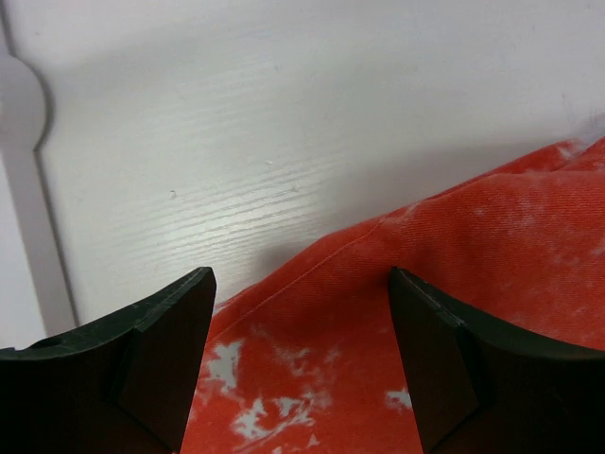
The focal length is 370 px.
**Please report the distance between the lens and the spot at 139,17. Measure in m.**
Along the camera's viewing axis, the spot at 139,17 is 0.199 m out.

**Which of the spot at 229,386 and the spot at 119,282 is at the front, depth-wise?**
Of the spot at 229,386 and the spot at 119,282, the camera is closer to the spot at 229,386.

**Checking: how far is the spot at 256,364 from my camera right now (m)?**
The distance between the lens and the spot at 256,364 is 0.163 m.

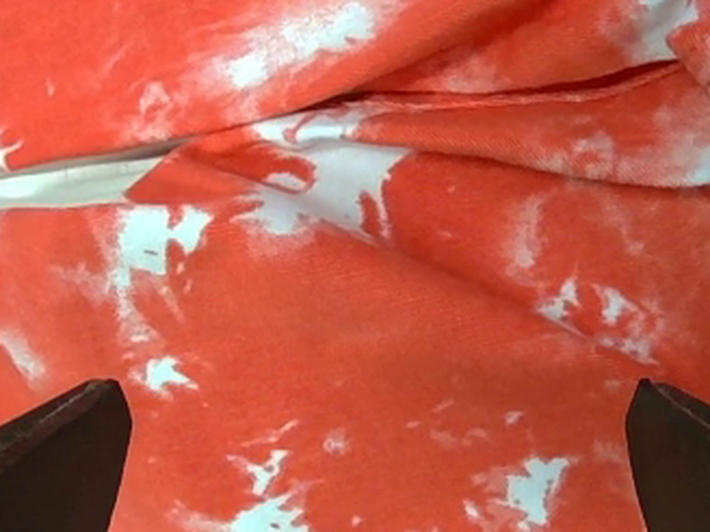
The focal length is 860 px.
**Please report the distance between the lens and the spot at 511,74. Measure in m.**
Along the camera's viewing axis, the spot at 511,74 is 0.237 m out.

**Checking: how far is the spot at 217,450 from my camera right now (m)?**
The distance between the lens and the spot at 217,450 is 0.262 m.

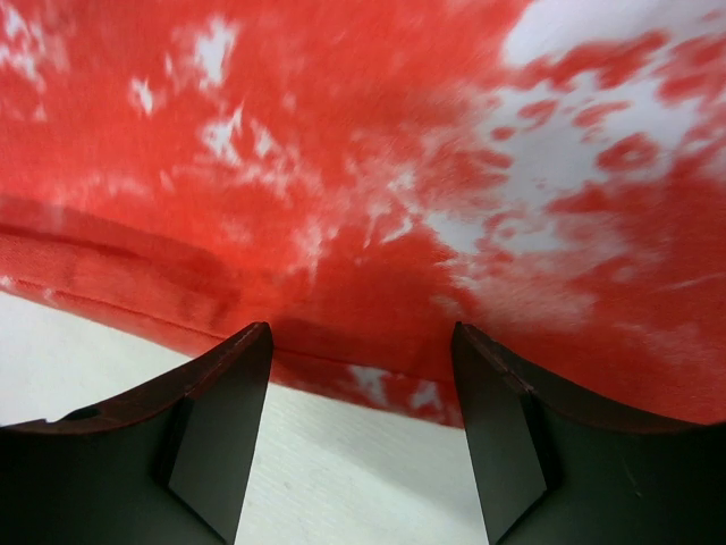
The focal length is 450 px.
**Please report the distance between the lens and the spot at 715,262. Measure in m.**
Along the camera's viewing axis, the spot at 715,262 is 0.118 m out.

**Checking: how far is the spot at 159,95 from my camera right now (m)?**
The distance between the lens and the spot at 159,95 is 0.161 m.

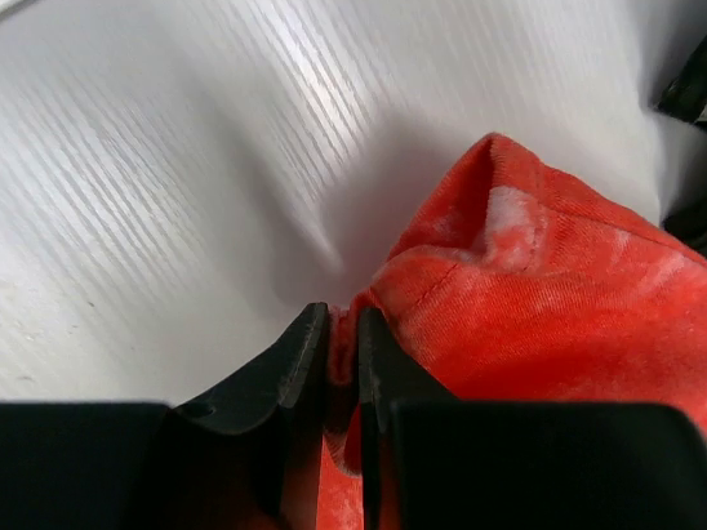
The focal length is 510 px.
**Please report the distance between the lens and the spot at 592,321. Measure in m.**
Along the camera's viewing axis, the spot at 592,321 is 0.161 m out.

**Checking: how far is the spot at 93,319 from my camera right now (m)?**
The distance between the lens and the spot at 93,319 is 0.166 m.

